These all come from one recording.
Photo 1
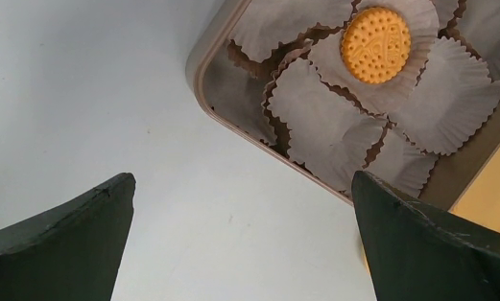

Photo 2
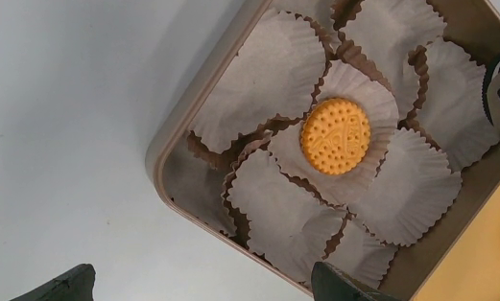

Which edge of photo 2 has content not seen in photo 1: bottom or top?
top
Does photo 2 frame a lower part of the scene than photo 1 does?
no
